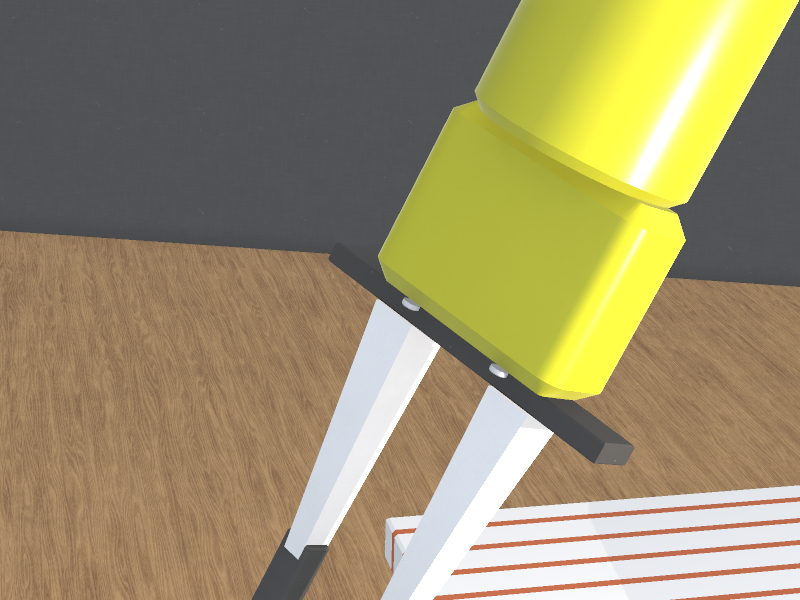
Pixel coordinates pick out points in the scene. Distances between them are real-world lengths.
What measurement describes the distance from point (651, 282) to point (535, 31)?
0.068 metres

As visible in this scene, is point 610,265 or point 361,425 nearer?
point 610,265

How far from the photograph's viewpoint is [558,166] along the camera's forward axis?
0.437 metres

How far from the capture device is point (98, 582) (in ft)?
9.075

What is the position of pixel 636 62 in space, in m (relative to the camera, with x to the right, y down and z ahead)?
(0.055, -0.056, 0.412)

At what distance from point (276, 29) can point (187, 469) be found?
1.404m

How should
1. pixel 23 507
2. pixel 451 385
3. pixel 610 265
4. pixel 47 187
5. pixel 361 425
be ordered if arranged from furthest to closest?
pixel 47 187 → pixel 451 385 → pixel 23 507 → pixel 361 425 → pixel 610 265

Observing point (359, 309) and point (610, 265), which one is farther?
point (359, 309)

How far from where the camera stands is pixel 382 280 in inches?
18.65

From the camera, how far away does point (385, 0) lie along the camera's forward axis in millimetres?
4132

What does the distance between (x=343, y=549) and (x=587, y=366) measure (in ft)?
8.177

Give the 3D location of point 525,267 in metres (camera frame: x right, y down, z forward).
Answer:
(0.031, -0.008, 0.437)

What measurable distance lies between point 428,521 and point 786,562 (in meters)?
0.669

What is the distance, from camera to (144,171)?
171.66 inches

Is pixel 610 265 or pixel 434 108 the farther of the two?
pixel 434 108

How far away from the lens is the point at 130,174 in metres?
4.368

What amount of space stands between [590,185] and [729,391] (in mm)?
3220

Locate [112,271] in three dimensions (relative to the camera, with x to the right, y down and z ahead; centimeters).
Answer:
(-68.7, -6.8, 419.1)

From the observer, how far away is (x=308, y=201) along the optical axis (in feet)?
14.188

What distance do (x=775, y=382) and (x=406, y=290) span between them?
128.71 inches

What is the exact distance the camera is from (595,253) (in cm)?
42.5

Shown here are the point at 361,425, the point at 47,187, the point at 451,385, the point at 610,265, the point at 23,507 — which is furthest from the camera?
the point at 47,187

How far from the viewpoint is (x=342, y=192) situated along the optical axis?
430.4cm
